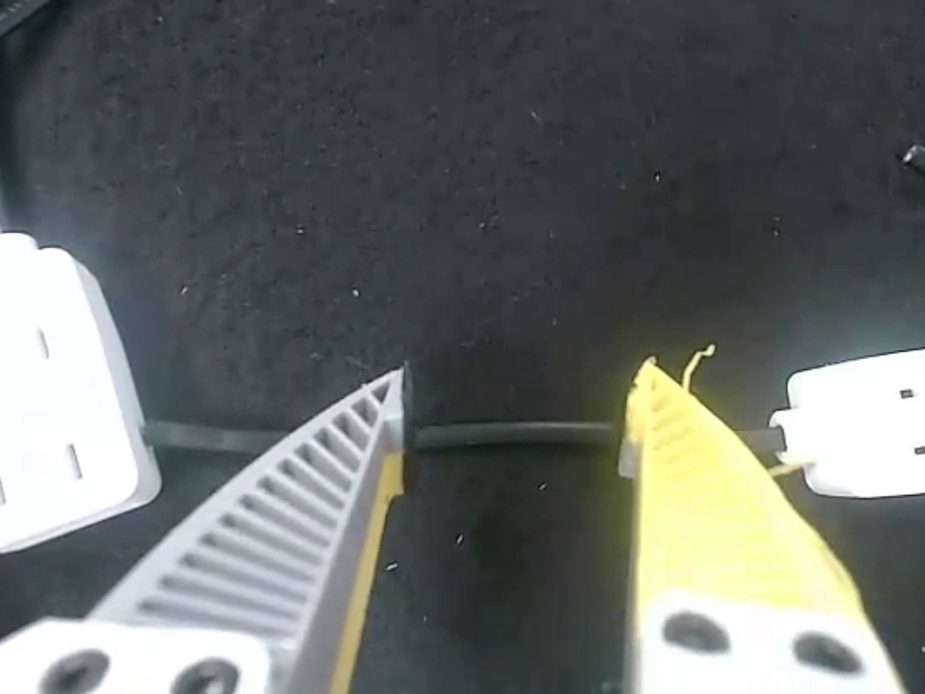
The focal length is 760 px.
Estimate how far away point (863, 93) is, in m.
0.21
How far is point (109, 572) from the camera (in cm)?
15.1
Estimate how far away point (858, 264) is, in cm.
19.7
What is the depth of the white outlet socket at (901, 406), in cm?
16.1
